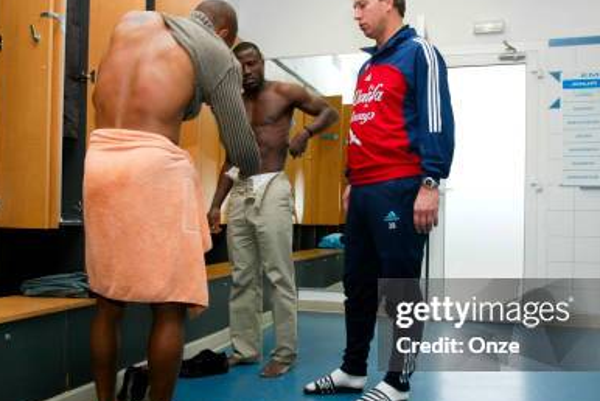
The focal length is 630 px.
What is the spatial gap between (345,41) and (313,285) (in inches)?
72.0

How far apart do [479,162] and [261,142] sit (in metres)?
2.05

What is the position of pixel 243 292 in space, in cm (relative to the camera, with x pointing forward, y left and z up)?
(286, 26, -42)

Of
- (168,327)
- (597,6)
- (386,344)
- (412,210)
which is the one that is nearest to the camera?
(168,327)

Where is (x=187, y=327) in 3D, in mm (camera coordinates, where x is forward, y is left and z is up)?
(2929, 531, -597)

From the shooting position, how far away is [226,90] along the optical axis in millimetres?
1701

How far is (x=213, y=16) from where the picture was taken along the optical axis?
1.90 meters

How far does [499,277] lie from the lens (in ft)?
14.3

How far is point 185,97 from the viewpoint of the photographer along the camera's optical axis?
1.67m

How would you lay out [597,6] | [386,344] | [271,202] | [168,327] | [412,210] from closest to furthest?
[168,327]
[412,210]
[271,202]
[386,344]
[597,6]

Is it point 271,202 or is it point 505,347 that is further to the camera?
point 505,347

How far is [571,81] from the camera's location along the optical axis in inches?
165

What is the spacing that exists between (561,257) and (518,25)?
159 cm

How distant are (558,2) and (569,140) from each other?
92 centimetres

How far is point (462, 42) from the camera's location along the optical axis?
438cm

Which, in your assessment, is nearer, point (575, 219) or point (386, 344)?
point (386, 344)

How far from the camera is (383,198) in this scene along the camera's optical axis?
217 cm

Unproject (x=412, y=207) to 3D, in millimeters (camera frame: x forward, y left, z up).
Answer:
(2142, -384, -24)

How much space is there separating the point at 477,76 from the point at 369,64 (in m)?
2.27

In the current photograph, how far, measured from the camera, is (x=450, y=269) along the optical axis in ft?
14.5

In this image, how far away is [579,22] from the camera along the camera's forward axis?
4.18 m

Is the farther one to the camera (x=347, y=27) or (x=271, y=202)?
(x=347, y=27)

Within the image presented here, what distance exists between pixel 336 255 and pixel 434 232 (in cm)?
78
